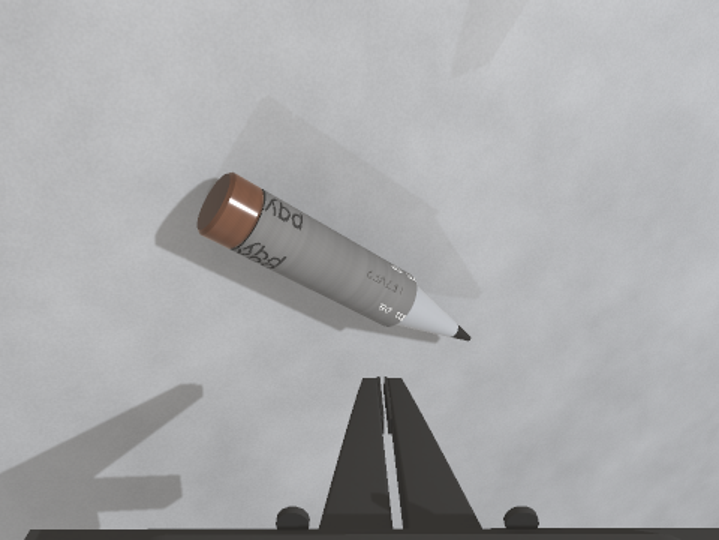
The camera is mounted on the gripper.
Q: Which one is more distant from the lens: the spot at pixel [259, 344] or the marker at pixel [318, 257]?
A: the spot at pixel [259, 344]
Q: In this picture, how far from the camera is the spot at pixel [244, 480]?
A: 20.2 cm
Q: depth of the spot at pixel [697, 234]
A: 22.8 cm
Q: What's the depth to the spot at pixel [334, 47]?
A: 14.8 cm
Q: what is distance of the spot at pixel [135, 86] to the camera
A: 13.5 cm
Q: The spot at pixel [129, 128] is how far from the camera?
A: 13.9 cm
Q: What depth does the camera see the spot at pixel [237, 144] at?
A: 15.0 cm
